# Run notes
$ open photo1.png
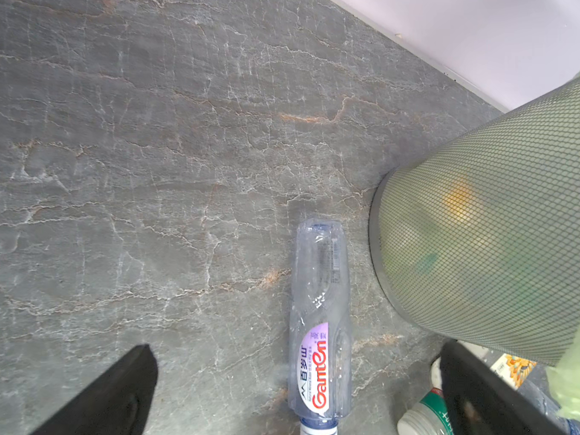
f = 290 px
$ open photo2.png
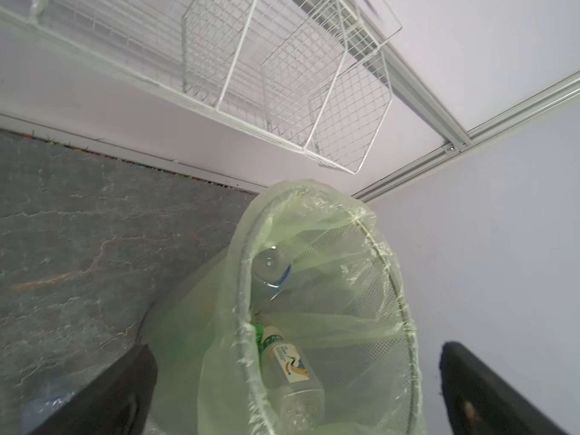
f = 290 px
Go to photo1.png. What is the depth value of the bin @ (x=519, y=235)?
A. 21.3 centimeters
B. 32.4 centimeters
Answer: A. 21.3 centimeters
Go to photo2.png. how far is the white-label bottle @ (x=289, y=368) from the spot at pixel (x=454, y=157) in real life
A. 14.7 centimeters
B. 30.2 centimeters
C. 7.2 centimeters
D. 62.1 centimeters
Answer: D. 62.1 centimeters
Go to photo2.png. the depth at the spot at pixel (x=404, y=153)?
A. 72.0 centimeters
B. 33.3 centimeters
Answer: A. 72.0 centimeters
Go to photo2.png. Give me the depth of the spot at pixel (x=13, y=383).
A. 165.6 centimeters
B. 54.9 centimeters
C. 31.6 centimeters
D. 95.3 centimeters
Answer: C. 31.6 centimeters
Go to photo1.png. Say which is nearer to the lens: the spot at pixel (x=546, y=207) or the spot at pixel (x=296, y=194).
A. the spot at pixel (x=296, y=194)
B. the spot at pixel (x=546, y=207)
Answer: B. the spot at pixel (x=546, y=207)
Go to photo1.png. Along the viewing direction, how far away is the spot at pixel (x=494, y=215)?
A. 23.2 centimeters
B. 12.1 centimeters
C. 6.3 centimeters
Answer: A. 23.2 centimeters
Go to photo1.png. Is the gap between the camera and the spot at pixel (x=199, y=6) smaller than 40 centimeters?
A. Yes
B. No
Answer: A. Yes
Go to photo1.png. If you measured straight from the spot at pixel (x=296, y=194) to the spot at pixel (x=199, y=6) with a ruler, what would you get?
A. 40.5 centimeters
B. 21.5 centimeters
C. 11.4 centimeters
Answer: B. 21.5 centimeters
